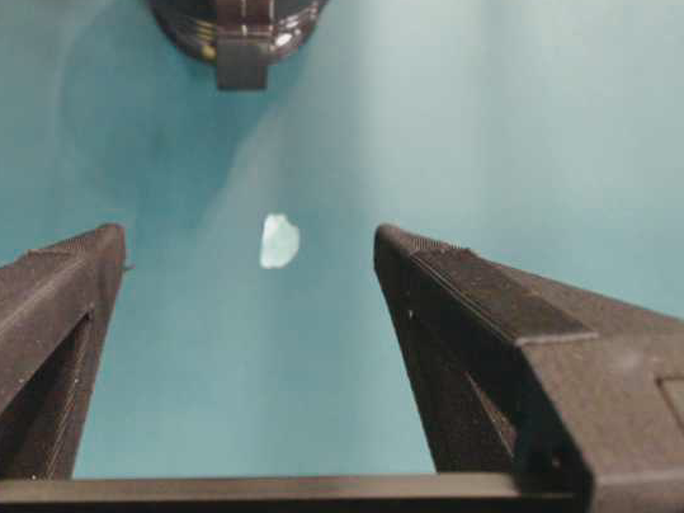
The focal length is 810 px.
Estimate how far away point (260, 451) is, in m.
0.24
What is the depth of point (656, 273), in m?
0.27
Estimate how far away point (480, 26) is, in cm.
29.6
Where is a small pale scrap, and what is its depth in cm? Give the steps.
Pixel: (282, 236)
Edges: (280, 215), (280, 268)
Span in the image = 268 - 215 = 53 px
Real span ≈ 1.8 cm
Depth = focal length · real span / span in the image = 810 · 1.8 / 53 = 27.5 cm
